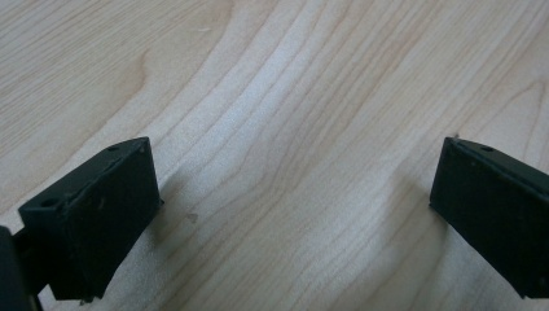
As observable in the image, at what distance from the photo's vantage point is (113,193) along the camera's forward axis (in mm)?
66

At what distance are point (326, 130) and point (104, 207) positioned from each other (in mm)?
80

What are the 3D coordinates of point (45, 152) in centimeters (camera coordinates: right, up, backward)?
(-8.8, 0.1, -10.8)

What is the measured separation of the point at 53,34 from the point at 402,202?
6.69 inches

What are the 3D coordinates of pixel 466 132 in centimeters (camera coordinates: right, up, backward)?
(7.8, 0.9, -11.3)

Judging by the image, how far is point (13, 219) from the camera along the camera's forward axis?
0.098 m

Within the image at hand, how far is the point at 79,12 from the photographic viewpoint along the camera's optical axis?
0.449 ft

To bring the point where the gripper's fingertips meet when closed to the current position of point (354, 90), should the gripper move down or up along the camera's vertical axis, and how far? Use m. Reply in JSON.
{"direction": "up", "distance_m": 0.023}

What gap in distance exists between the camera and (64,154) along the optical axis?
0.107 m

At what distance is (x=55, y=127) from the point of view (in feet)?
0.367

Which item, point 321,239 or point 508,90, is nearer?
point 321,239

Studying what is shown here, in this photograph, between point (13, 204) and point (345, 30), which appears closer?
point (13, 204)

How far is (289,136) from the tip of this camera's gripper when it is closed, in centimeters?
0.5

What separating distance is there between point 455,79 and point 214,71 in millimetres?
106

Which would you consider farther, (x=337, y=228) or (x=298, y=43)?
(x=298, y=43)

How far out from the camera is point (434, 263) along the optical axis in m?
0.094

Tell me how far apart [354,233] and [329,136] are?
0.124ft

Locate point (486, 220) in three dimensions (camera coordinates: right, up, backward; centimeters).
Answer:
(5.3, -1.6, -7.0)

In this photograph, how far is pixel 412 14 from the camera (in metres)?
0.138

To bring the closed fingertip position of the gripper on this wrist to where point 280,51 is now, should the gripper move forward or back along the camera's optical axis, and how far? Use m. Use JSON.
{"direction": "forward", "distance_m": 0.020}

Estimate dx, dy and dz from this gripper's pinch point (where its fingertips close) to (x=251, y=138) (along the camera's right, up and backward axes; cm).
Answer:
(-1.4, 0.2, -0.3)

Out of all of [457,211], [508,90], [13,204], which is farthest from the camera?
[508,90]

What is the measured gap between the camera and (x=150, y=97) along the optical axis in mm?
118

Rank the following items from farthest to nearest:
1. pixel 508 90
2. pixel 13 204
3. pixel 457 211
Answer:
pixel 508 90, pixel 13 204, pixel 457 211

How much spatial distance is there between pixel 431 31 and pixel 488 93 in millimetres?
39

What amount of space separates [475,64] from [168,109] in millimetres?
137

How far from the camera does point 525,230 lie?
6.0 centimetres
